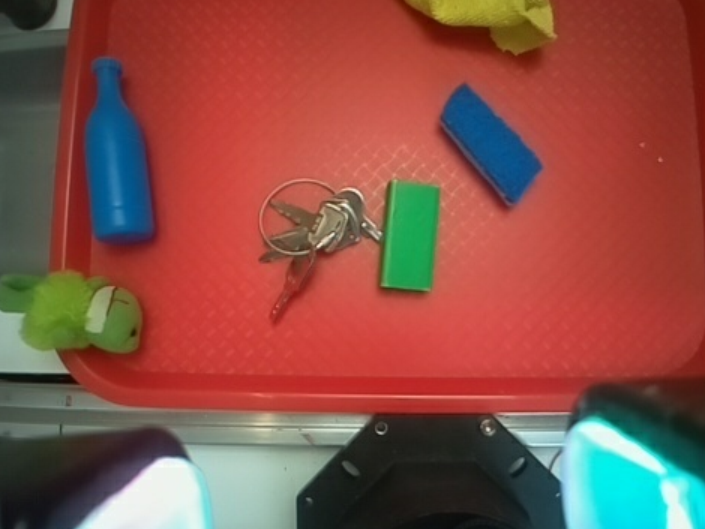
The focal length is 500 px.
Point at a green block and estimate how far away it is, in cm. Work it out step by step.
Position in the image: (411, 233)
Endpoints: (405, 289), (415, 182)
Apparent span = √((415 - 405)² + (289 - 182)²) = 107 px
True span ≈ 6.5 cm
Depth = focal length · true span / apparent span = 500 · 6.5 / 107 = 30.4 cm
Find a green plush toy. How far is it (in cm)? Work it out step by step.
Position in the image: (72, 315)
Endpoints: (66, 350), (68, 272)
Apparent span = √((68 - 66)² + (350 - 272)²) = 78 px
True span ≈ 4.4 cm
Depth = focal length · true span / apparent span = 500 · 4.4 / 78 = 28.2 cm
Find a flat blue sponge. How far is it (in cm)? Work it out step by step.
Position in the image: (491, 143)
Endpoints: (448, 100), (528, 187)
Apparent span = √((528 - 448)² + (187 - 100)²) = 118 px
True span ≈ 7.2 cm
Depth = focal length · true span / apparent span = 500 · 7.2 / 118 = 30.5 cm
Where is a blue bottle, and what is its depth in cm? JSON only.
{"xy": [117, 170], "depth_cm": 28.4}
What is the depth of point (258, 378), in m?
0.296
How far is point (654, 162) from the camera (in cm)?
31.7
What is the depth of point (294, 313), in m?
0.302
